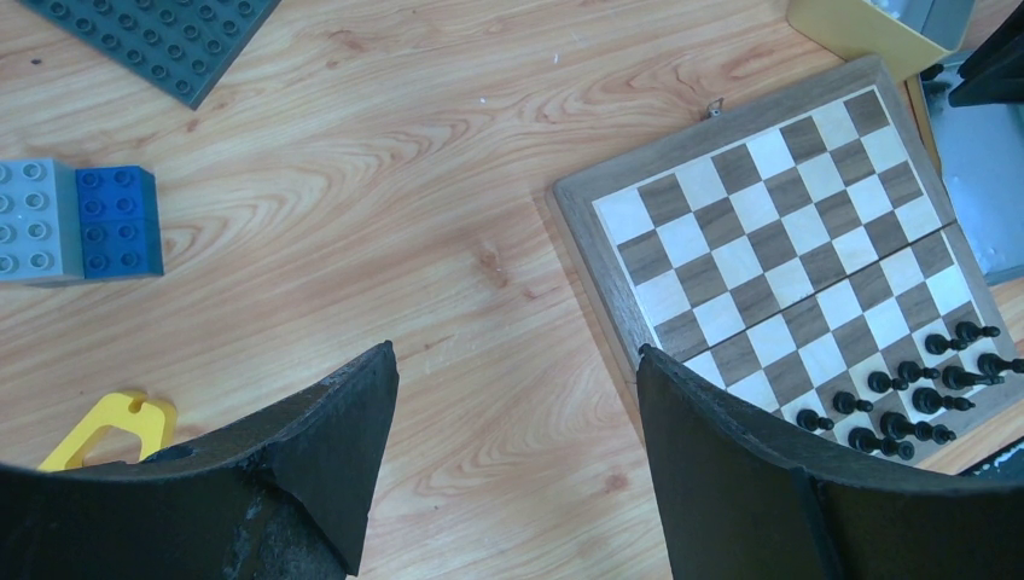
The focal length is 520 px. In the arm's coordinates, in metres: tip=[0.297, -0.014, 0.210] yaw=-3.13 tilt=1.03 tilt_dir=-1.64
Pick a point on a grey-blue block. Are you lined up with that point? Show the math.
Grey-blue block: at (40, 235)
Spot straight below the gripper: (473, 359)
Error right in the image ≈ -0.234 m
Error up in the image ≈ 0.061 m
Image right, in the arm's axes = (cos(yaw), sin(yaw)) = (cos(-3.13), sin(-3.13)) = (-1.000, -0.012)
Image up, in the arm's axes = (-sin(yaw), cos(yaw)) = (0.012, -1.000)
Move = error right · image right + error up · image up = -0.234 · (-1.000, -0.012) + 0.061 · (0.012, -1.000) = (0.235, -0.058) m
Goal = tip + move = (0.297, -0.014) + (0.235, -0.058) = (0.532, -0.072) m
Distance to move = √(0.235² + (-0.058)²) = 0.242 m
Lined up (within 0.02 m)? 0.242 ≥ 0.02, so no
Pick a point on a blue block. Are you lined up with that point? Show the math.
Blue block: at (122, 254)
Spot straight below the gripper: (473, 359)
Error right in the image ≈ -0.202 m
Error up in the image ≈ 0.054 m
Image right, in the arm's axes = (cos(yaw), sin(yaw)) = (cos(-3.13), sin(-3.13)) = (-1.000, -0.012)
Image up, in the arm's axes = (-sin(yaw), cos(yaw)) = (0.012, -1.000)
Move = error right · image right + error up · image up = -0.202 · (-1.000, -0.012) + 0.054 · (0.012, -1.000) = (0.203, -0.052) m
Goal = tip + move = (0.297, -0.014) + (0.203, -0.052) = (0.500, -0.066) m
Distance to move = √(0.203² + (-0.052)²) = 0.210 m
Lined up (within 0.02 m)? 0.210 ≥ 0.02, so no
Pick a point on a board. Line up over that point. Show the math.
Board: at (773, 253)
Spot straight below the gripper: (473, 359)
Error right in the image ≈ 0.207 m
Error up in the image ≈ 0.078 m
Image right, in the arm's axes = (cos(yaw), sin(yaw)) = (cos(-3.13), sin(-3.13)) = (-1.000, -0.012)
Image up, in the arm's axes = (-sin(yaw), cos(yaw)) = (0.012, -1.000)
Move = error right · image right + error up · image up = 0.207 · (-1.000, -0.012) + 0.078 · (0.012, -1.000) = (-0.206, -0.080) m
Goal = tip + move = (0.297, -0.014) + (-0.206, -0.080) = (0.091, -0.094) m
Distance to move = √((-0.206)² + (-0.080)²) = 0.221 m
Lined up before the move (within 0.02 m)? 0.221 ≥ 0.02, so no
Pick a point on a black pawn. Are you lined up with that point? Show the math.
Black pawn: at (848, 404)
Spot straight below the gripper: (473, 359)
Error right in the image ≈ 0.262 m
Error up in the image ≈ -0.027 m
Image right, in the arm's axes = (cos(yaw), sin(yaw)) = (cos(-3.13), sin(-3.13)) = (-1.000, -0.012)
Image up, in the arm's axes = (-sin(yaw), cos(yaw)) = (0.012, -1.000)
Move = error right · image right + error up · image up = 0.262 · (-1.000, -0.012) + (-0.027) · (0.012, -1.000) = (-0.262, 0.024) m
Goal = tip + move = (0.297, -0.014) + (-0.262, 0.024) = (0.035, 0.010) m
Distance to move = √((-0.262)² + 0.024²) = 0.263 m
Lined up (within 0.02 m)? 0.263 ≥ 0.02, so no
